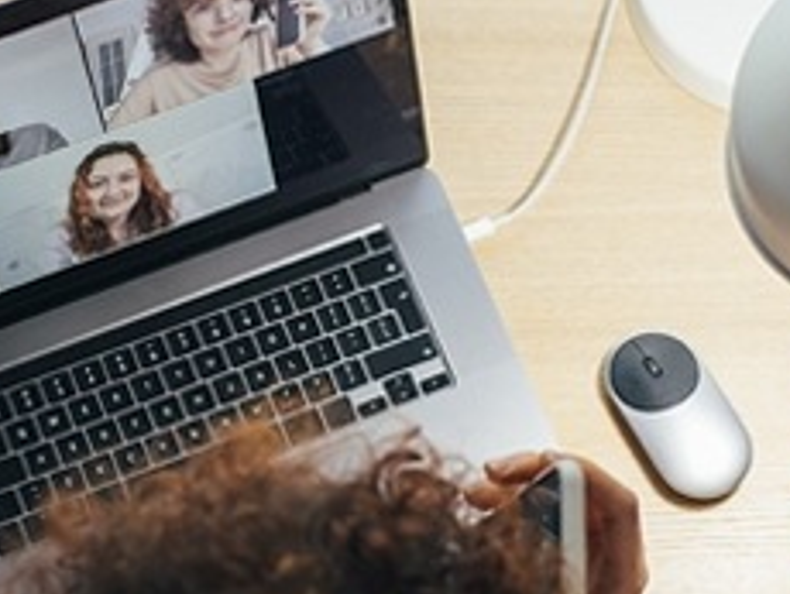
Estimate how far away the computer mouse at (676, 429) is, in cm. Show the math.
Edge pixels: (628, 336), (728, 498)
Actual size ≈ 10.7 cm
Size in pixels = √((728 - 628)² + (498 - 336)²) = 190 px
Focal length ≈ 2230 px
Depth = focal length · actual size / size in pixels = 2230 · 10.7 / 190 = 125.6 cm
